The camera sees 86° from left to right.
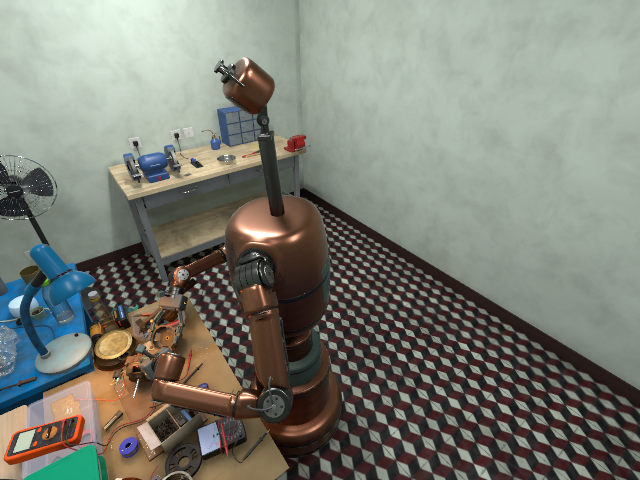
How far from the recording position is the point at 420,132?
2547 millimetres

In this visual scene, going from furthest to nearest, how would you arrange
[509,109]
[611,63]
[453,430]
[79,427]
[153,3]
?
1. [153,3]
2. [509,109]
3. [453,430]
4. [611,63]
5. [79,427]

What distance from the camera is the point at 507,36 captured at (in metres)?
1.885

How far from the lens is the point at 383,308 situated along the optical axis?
103.82 inches

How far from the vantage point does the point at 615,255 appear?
6.040ft

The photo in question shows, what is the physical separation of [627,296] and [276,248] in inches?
77.58

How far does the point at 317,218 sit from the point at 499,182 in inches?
60.58

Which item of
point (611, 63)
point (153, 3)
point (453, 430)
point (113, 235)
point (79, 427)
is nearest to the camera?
point (79, 427)

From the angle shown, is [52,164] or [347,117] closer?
[52,164]

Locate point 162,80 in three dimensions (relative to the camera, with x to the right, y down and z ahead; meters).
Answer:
(-1.238, -1.253, 2.711)

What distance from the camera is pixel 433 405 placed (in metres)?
2.003

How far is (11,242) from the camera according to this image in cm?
258.2

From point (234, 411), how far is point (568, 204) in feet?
6.600

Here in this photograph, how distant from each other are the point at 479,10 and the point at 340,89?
51.94 inches

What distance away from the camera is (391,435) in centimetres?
186.4

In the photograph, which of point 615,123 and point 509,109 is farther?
point 509,109

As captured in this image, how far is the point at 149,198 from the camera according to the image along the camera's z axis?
2489 millimetres

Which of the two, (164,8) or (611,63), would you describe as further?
(164,8)

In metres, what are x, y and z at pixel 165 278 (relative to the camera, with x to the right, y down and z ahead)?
(-1.284, 0.320, 2.868)

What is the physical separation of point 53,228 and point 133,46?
59.89 inches

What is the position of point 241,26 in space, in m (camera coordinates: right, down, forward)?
(-0.657, -1.787, 2.889)

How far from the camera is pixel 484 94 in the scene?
2089mm

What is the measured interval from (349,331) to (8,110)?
270.0cm
